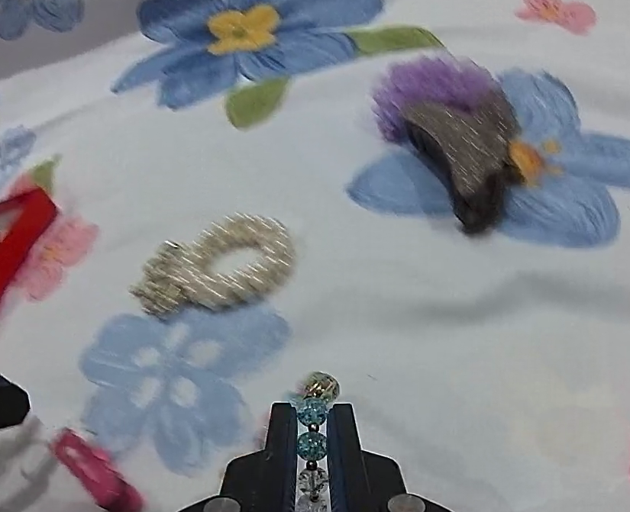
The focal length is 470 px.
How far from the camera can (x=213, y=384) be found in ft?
0.627

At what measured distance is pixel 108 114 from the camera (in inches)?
16.34

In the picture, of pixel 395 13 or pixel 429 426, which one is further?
pixel 395 13

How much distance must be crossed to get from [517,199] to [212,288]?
0.511 ft

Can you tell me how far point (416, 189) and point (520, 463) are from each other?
0.149 metres

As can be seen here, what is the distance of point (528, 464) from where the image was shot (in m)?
0.132

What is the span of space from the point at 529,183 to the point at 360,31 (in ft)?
0.834

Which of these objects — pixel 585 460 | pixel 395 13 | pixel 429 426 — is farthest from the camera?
pixel 395 13

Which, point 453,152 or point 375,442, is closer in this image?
point 375,442

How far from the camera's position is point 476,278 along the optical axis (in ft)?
0.624

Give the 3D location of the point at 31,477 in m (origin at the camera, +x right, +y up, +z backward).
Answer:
(-0.136, -0.103, -0.176)

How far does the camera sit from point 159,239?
0.887ft

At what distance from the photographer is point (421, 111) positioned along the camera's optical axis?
252 millimetres

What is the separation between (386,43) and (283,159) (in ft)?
0.542

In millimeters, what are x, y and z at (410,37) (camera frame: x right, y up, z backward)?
(82, 191, -371)

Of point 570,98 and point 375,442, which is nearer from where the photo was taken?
point 375,442

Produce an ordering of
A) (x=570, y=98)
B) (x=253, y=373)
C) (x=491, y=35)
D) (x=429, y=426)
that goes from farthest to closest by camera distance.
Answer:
(x=491, y=35) > (x=570, y=98) > (x=253, y=373) > (x=429, y=426)

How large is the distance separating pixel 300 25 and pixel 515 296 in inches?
14.36

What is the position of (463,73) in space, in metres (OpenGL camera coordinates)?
(0.091, 0.113, -0.264)

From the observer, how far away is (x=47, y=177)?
0.376 m

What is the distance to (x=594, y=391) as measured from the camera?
14.3 centimetres

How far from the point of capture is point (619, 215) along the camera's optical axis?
0.189 m
